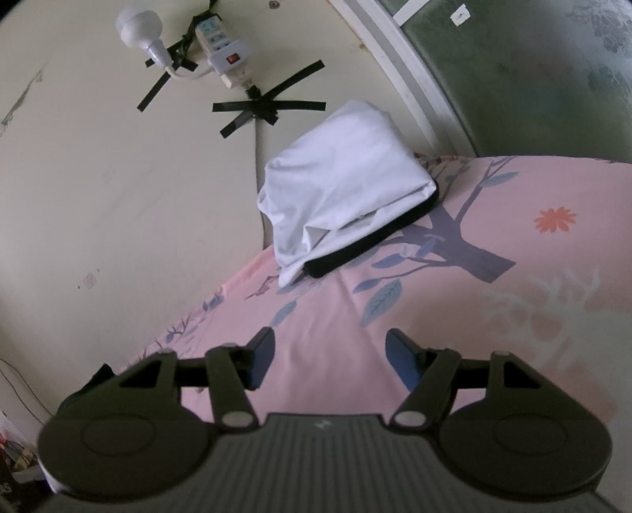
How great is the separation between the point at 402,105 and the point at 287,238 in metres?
0.397

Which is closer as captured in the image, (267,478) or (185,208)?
(267,478)

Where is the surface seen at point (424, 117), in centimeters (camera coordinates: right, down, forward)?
(20.9, -29.5, 50.5)

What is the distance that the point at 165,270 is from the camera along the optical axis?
1.759 ft

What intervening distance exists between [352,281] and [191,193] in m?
0.390

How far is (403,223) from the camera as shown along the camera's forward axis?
29.2 cm

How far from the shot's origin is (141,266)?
52.5 cm

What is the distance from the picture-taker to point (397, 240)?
284mm

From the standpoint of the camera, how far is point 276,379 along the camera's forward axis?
8.52 inches

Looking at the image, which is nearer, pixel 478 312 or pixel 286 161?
pixel 478 312

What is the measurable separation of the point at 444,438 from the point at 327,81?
58.9 cm

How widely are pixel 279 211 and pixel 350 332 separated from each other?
21.9 cm

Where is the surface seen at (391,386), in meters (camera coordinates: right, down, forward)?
(0.040, 0.068, 0.150)

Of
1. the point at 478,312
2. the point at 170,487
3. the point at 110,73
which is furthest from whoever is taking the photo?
the point at 110,73

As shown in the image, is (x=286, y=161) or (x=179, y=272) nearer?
(x=286, y=161)

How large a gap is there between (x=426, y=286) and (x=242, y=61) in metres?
0.495

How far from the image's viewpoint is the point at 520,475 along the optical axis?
32mm

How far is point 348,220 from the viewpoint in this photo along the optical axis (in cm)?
28.7

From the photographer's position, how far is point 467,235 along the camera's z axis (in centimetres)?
22.0

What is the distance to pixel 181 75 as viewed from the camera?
42.8 cm

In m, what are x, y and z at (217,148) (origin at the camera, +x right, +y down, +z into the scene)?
(-0.192, -0.219, 0.491)

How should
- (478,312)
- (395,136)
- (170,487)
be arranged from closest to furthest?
(170,487) → (478,312) → (395,136)

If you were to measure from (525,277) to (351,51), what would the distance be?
55.2 cm
